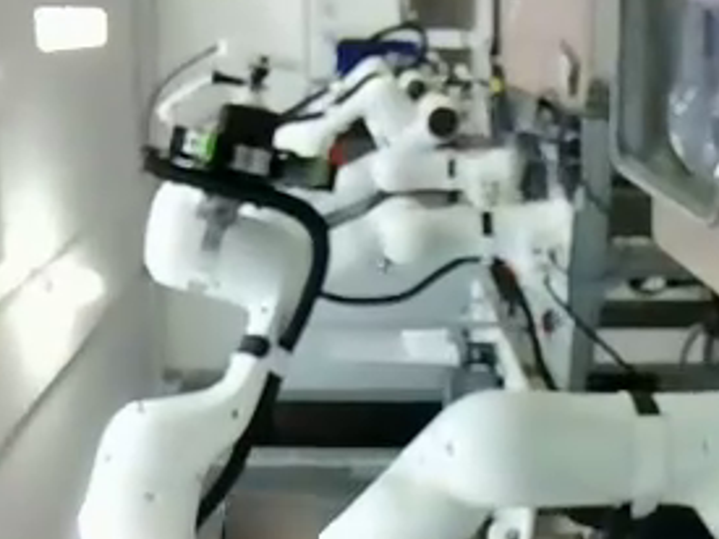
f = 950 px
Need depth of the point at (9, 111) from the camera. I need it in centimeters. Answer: approximately 355.5 centimeters
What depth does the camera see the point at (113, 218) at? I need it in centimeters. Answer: approximately 489.7 centimeters
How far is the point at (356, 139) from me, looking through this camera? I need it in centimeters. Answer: approximately 198.7 centimeters
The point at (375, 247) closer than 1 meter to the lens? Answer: no
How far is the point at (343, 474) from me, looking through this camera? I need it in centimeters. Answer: approximately 504.6 centimeters
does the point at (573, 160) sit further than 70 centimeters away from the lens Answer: yes
